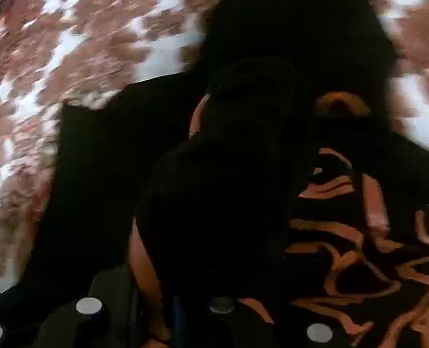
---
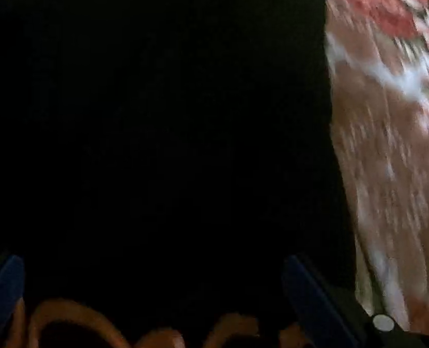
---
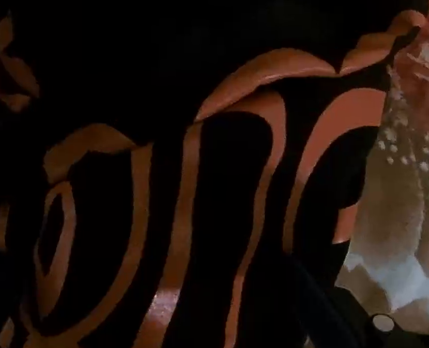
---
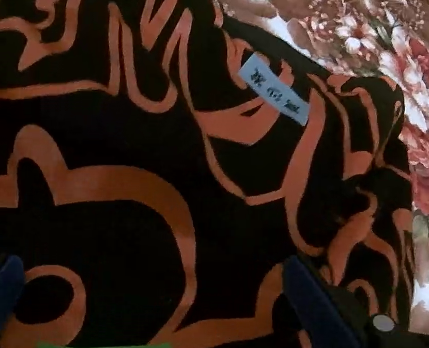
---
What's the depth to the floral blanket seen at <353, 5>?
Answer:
0.374 meters.
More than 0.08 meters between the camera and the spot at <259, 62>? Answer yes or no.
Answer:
Yes.
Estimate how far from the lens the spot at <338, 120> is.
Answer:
0.189 meters.
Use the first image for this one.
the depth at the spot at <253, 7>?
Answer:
0.382 meters.
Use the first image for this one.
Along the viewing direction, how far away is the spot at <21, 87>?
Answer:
0.507 meters.
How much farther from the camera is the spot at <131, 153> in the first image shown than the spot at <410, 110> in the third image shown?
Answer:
0.162 meters.
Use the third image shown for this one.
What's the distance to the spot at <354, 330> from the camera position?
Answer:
0.071 meters.
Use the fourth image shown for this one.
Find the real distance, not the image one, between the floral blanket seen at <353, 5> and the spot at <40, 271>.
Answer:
0.469 meters.
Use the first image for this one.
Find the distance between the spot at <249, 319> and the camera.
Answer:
0.078 meters.
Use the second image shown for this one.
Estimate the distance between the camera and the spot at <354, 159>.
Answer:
0.238 meters.
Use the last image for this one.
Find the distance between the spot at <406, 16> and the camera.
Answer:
0.398 meters.
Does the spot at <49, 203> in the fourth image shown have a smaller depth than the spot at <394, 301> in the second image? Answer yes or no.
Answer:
Yes.
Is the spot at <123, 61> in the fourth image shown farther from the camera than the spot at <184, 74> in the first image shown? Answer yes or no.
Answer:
No.
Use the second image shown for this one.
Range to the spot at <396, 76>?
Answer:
0.299 meters.
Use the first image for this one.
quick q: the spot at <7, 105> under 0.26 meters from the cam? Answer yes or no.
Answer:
No.
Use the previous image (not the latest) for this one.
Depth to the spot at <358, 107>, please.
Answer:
0.103 meters.
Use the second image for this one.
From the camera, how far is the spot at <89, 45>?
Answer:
0.209 meters.
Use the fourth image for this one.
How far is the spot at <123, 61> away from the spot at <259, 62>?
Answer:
0.085 meters.
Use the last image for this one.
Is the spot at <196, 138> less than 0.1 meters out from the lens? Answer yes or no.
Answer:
No.
